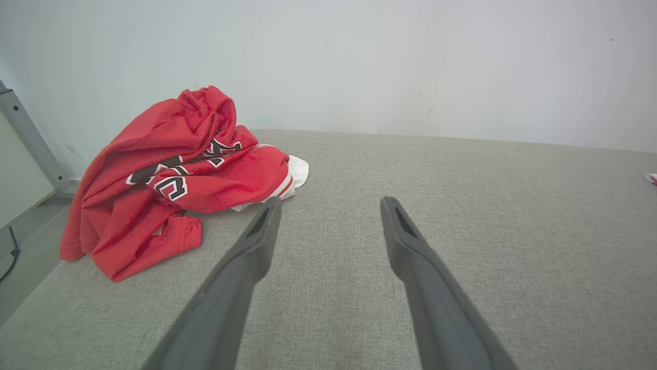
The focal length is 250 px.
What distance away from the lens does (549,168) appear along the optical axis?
361mm

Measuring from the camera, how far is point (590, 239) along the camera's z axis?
0.797 feet

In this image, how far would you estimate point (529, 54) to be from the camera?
0.53m

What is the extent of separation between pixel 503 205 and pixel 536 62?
1.564 ft

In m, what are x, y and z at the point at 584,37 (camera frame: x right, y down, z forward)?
(0.564, -0.303, 0.510)

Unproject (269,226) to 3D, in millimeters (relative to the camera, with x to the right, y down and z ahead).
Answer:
(-20, 17, 90)

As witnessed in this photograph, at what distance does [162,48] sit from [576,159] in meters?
0.84

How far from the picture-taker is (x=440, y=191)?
0.30 metres

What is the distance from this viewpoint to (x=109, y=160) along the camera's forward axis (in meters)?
0.22

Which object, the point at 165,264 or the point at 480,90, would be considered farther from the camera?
the point at 480,90

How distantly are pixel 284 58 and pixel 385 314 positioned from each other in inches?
21.32

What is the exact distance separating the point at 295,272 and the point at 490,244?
0.601 feet

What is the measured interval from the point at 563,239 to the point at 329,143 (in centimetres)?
31.0

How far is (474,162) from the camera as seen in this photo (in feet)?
1.20

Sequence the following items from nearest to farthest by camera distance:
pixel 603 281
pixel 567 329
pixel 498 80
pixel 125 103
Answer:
pixel 567 329 → pixel 603 281 → pixel 498 80 → pixel 125 103

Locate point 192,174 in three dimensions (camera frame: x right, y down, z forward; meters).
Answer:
(-0.132, -0.003, 0.248)

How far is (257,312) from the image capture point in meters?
0.19

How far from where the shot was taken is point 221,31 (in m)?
0.54

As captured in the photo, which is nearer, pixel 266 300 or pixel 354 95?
pixel 266 300

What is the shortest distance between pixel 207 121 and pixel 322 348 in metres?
0.22

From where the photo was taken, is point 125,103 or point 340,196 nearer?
point 340,196

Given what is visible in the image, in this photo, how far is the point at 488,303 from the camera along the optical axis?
7.65 inches

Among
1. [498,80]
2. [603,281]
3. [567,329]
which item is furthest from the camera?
[498,80]
